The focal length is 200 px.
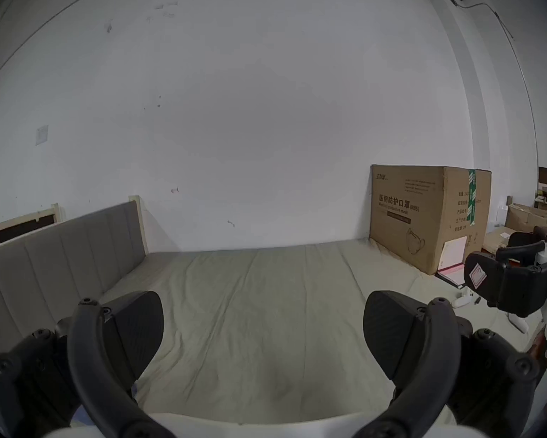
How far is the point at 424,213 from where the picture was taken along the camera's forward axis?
0.780 metres

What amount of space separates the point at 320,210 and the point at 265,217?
0.342 m

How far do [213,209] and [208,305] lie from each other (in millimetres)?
618

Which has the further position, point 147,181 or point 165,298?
point 147,181

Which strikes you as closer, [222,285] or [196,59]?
[222,285]

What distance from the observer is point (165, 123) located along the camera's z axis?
993mm

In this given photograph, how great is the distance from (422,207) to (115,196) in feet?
5.775

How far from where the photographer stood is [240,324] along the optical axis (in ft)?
1.897

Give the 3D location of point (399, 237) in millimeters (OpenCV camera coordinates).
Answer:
(697, 113, 979)

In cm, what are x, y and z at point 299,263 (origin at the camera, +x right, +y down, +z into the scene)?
(13.1, 22.3, 99.6)

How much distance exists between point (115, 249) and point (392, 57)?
219.8 cm

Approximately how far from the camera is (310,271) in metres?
0.909

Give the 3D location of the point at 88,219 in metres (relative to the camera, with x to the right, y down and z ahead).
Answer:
(-0.771, 0.018, 0.607)

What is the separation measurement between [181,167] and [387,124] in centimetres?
138.3

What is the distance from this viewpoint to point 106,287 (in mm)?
666

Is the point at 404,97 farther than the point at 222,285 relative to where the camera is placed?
Yes

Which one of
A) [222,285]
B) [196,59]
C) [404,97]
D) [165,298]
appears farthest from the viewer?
[404,97]

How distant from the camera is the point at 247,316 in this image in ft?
2.021

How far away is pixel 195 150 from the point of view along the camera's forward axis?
1057 millimetres

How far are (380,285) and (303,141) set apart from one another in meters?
0.869

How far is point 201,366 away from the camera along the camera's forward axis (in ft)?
1.332

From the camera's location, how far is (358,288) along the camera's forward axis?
2.398 ft

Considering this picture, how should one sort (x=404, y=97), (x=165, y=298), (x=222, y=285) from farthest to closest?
(x=404, y=97), (x=222, y=285), (x=165, y=298)
